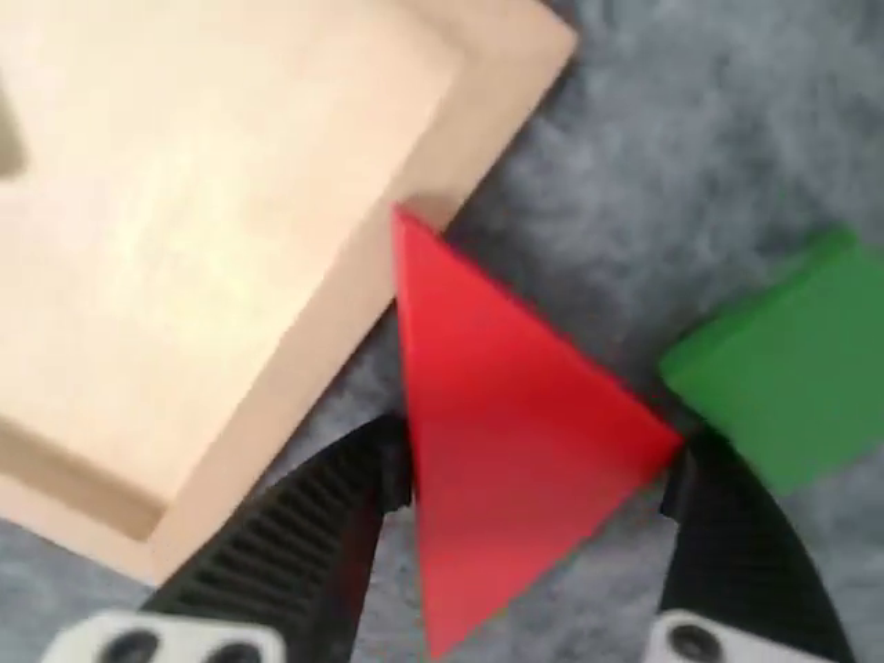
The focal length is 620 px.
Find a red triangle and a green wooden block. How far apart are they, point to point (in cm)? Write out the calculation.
Red triangle: pixel (532, 445), depth: about 10.6 cm
Green wooden block: pixel (783, 373), depth: about 10.5 cm
Difference in the image plane: about 4.4 cm
Depth difference = 10.6 - 10.5 = 0.1 cm
Straight-line distance = sqrt(difference in the image plane^2 + depth difference^2) = sqrt(4.4^2 + 0.1^2) = 4.4 cm
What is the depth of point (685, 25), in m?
0.091
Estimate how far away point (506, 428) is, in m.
0.103
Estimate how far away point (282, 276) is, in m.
0.104
